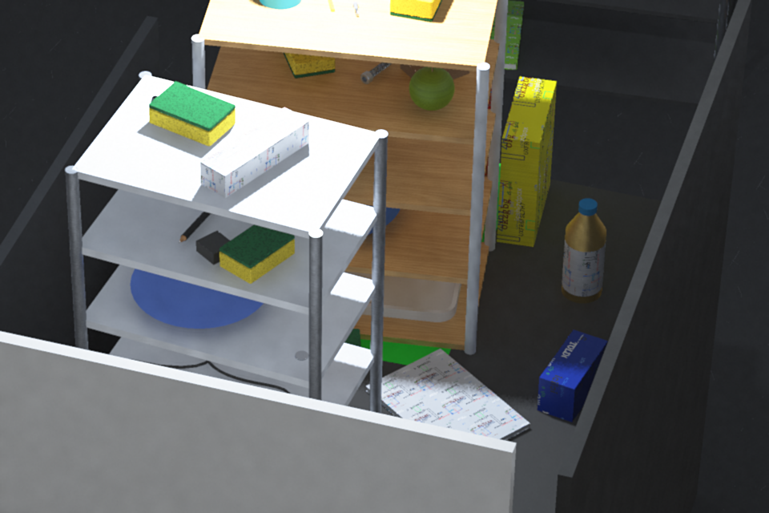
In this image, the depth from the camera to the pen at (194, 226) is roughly 456 cm.
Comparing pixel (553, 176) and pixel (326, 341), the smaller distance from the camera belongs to pixel (326, 341).
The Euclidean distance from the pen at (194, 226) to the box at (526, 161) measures 78 cm.
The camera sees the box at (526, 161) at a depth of 513 cm.
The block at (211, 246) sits 451 cm from the camera.
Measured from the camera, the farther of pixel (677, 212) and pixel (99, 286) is pixel (99, 286).
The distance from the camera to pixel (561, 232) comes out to 528 cm.
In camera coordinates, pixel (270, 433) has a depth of 427 cm.
